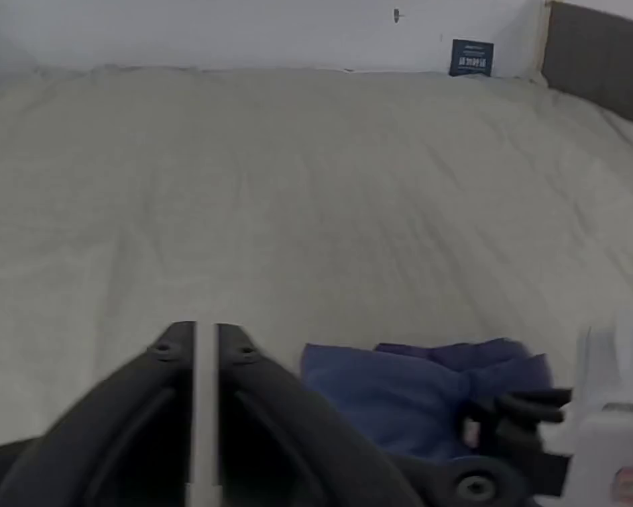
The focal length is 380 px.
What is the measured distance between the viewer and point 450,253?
1.409 feet

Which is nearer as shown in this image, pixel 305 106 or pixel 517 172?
pixel 517 172

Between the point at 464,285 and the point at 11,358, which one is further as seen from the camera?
the point at 464,285

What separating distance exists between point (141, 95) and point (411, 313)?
72.5cm

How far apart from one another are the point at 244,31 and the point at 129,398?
1.177 meters

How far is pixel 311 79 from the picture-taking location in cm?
92.8

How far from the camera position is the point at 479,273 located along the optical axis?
16.10 inches

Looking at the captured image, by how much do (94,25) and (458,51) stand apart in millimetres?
1236

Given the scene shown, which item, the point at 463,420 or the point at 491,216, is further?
the point at 491,216

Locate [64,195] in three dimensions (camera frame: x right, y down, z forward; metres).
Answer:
(-0.313, -0.061, 0.403)

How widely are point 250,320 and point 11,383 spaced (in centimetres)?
20.4

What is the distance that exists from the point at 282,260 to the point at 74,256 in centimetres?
21.3

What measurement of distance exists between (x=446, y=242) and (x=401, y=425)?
24.7cm

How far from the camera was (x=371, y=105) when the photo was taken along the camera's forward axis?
31.18 inches

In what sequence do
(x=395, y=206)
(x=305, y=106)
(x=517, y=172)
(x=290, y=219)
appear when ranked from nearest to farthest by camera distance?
(x=290, y=219) < (x=395, y=206) < (x=517, y=172) < (x=305, y=106)

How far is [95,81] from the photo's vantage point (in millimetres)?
802

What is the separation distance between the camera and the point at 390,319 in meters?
0.350

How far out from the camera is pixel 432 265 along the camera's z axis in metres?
0.410

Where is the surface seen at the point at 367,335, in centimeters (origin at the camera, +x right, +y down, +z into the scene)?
(4.6, 7.1, 33.2)

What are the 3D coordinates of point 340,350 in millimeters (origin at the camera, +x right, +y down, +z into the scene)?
(19, 71, 281)

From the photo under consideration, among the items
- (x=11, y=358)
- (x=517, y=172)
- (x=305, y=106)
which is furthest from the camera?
(x=305, y=106)

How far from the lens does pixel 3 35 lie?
822mm

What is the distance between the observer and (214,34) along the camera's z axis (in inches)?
39.04
